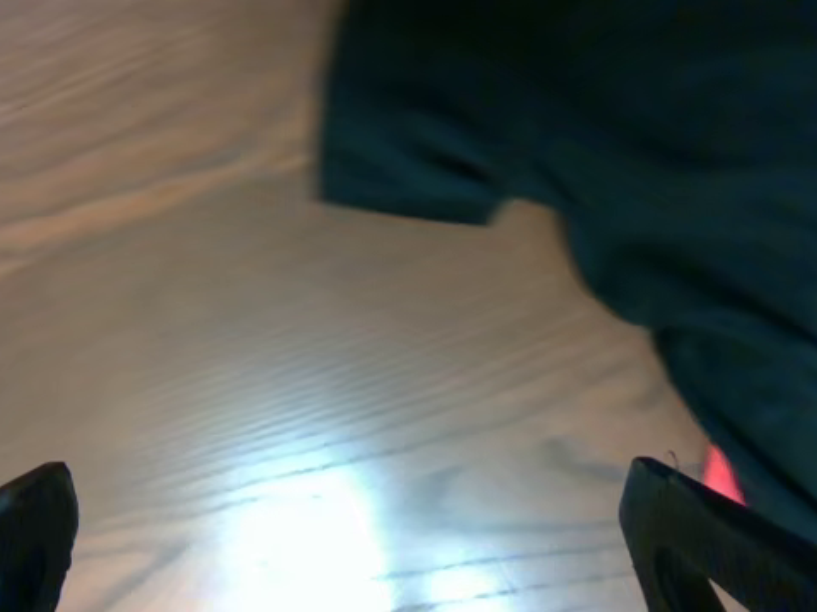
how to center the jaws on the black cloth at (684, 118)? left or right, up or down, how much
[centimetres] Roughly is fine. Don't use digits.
right sixteen centimetres and up four centimetres
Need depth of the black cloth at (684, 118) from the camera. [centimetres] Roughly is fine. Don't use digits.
twenty-five centimetres
